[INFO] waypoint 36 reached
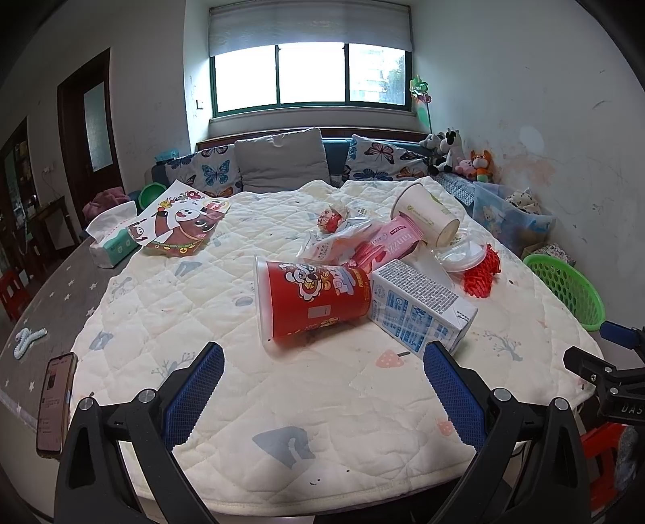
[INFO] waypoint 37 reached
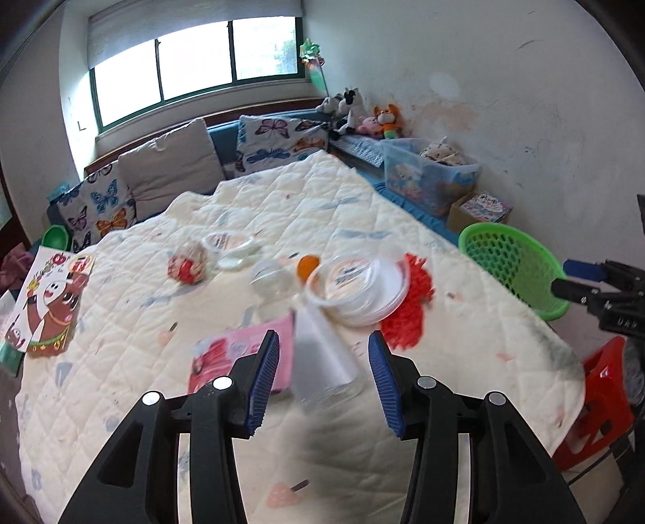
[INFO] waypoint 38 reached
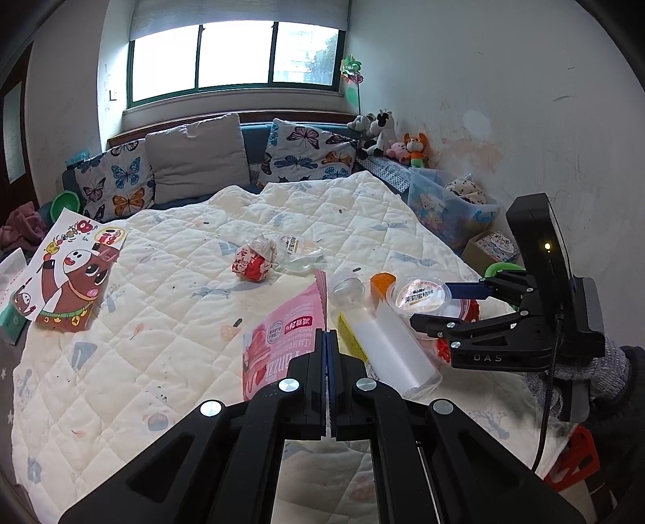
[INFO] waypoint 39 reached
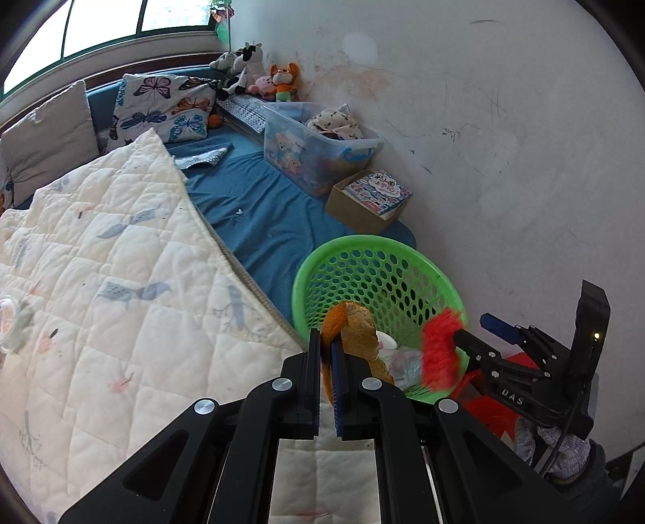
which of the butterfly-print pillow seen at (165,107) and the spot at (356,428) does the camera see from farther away the butterfly-print pillow seen at (165,107)
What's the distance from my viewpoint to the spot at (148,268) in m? approximately 0.214 m
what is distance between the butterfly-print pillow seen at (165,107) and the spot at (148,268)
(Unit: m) approximately 1.249 m
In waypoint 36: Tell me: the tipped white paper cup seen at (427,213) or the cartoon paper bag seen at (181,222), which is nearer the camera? the tipped white paper cup
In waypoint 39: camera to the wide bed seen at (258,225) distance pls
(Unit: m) approximately 0.726 m
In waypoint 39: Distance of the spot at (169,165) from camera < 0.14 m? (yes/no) no
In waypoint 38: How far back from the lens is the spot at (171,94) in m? approximately 1.478 m
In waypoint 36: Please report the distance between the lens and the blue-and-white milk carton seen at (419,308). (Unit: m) approximately 0.210 m
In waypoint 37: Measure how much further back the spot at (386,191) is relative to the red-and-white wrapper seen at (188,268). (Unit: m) approximately 0.880 m
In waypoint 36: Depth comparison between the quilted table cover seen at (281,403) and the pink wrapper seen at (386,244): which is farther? the pink wrapper
